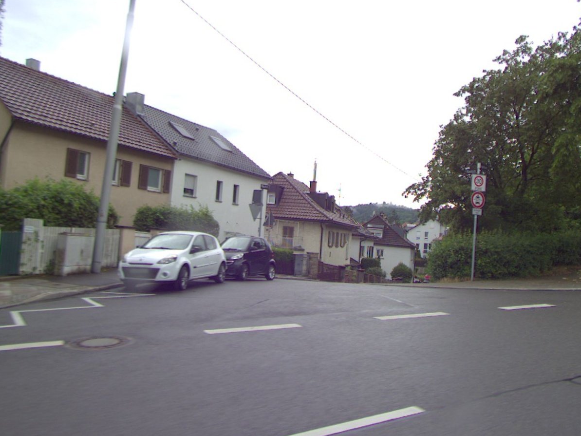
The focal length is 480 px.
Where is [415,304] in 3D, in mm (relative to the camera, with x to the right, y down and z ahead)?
(2364, 1586, 9237)

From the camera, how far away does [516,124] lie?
20460 millimetres

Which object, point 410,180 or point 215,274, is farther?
point 410,180

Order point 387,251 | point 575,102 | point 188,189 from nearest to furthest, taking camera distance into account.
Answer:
1. point 575,102
2. point 188,189
3. point 387,251

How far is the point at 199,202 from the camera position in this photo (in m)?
24.6

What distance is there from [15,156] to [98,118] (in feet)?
15.5

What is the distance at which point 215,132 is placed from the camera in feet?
103

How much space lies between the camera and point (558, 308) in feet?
29.9

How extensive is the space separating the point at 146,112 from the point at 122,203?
660 cm

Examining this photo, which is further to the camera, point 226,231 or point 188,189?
point 226,231

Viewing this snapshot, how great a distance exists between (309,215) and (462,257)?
709 inches

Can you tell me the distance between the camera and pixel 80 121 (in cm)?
1872

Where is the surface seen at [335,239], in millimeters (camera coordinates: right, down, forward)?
(3719, 1766, 40287)

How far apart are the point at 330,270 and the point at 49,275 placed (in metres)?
19.1

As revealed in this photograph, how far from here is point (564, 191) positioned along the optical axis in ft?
69.8

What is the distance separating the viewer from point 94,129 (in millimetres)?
18977

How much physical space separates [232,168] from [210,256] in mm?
13419

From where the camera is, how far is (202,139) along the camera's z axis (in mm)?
27453

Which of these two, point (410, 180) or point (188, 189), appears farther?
point (188, 189)

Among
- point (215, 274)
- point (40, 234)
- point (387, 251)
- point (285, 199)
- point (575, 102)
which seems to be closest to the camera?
point (40, 234)

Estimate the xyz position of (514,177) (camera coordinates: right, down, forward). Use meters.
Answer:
(11.20, -1.96, 24.38)

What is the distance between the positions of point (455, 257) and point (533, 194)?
682 centimetres

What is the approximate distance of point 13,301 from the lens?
893 centimetres
